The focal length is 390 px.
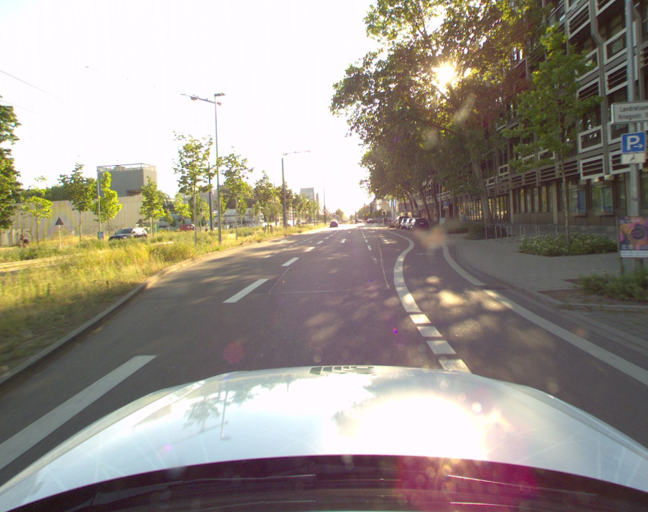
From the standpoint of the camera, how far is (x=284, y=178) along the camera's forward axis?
43.0 m

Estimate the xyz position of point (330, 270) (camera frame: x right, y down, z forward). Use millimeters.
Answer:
(222, 415, 12383)

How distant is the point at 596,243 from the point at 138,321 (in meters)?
13.4

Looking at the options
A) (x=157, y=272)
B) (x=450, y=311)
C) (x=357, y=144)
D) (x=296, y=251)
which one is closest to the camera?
(x=450, y=311)

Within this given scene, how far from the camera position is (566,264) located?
34.3 feet

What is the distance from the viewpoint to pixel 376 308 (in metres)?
6.95

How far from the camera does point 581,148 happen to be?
21274 millimetres

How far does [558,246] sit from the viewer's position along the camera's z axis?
12.9 metres

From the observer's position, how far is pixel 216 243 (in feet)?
79.1

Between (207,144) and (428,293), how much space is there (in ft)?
47.0

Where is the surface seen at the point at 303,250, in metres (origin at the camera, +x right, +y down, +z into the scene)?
(-1.05, -0.35, 20.78)

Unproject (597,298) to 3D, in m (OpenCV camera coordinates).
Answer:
(4.74, 0.72, 6.71)

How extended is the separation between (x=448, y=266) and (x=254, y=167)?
17482mm

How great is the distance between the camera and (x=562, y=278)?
28.1 ft

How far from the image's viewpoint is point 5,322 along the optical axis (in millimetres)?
5880

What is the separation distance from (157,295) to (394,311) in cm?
537

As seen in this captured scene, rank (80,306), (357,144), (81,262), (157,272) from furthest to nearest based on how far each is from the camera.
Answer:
(357,144)
(157,272)
(81,262)
(80,306)

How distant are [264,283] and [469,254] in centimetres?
890

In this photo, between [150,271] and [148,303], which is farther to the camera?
[150,271]

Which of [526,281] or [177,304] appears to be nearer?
[177,304]

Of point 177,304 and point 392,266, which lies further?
point 392,266

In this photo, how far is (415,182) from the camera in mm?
48175

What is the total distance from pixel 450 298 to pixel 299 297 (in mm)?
2982
